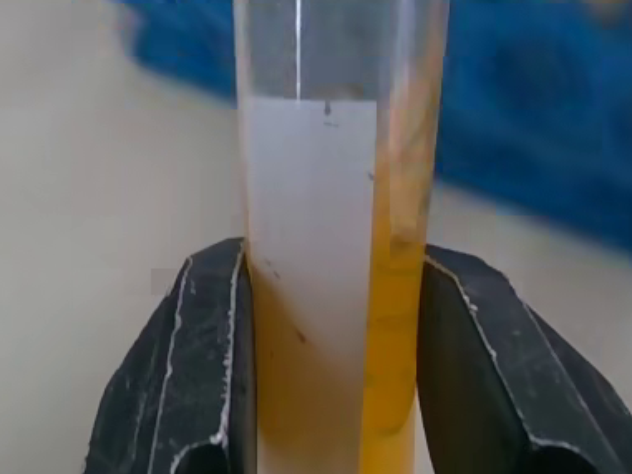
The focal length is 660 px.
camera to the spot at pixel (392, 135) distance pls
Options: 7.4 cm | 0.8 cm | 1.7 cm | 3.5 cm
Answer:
7.4 cm
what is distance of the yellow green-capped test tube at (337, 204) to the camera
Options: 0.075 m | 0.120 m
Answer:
0.075 m
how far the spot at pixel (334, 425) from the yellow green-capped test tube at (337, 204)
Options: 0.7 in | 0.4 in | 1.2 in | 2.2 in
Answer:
1.2 in
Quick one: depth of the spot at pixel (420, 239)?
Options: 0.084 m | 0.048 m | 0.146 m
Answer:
0.084 m
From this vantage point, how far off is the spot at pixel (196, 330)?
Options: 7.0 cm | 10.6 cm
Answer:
7.0 cm
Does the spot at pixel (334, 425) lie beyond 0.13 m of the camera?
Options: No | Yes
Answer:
No
